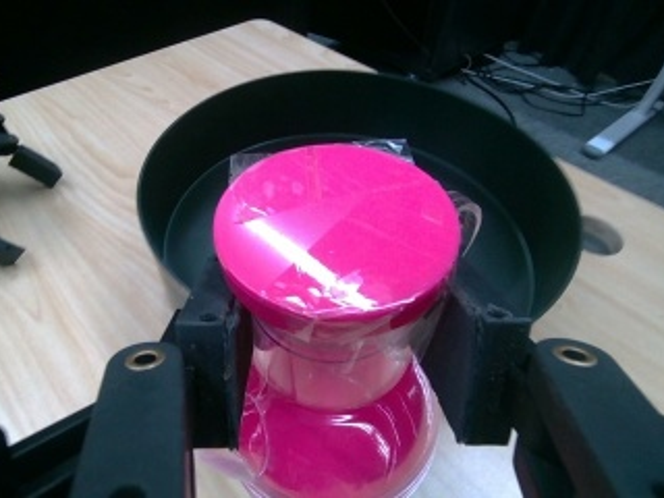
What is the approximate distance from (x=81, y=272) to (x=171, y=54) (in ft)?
1.227

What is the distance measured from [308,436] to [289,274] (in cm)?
4.2

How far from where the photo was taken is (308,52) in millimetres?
610

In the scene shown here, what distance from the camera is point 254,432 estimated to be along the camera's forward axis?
0.096m

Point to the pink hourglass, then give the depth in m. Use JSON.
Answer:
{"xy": [337, 312], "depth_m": 0.067}

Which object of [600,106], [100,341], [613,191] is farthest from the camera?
[600,106]

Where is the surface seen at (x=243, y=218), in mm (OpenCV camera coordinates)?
(-16, -5, 81)

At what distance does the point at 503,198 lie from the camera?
0.377m

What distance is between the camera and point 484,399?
7.9cm

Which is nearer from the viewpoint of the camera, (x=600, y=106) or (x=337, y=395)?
(x=337, y=395)

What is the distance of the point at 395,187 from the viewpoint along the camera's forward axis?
3.44 inches

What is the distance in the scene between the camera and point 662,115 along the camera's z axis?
5.907ft

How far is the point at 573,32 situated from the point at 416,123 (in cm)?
188.4

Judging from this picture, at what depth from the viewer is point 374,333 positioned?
7.3 centimetres

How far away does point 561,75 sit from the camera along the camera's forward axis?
1961 millimetres

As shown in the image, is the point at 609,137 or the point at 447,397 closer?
the point at 447,397

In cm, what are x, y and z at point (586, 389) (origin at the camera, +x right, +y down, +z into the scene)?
(3.4, 1.9, 6.3)

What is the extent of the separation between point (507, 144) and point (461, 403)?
0.323m
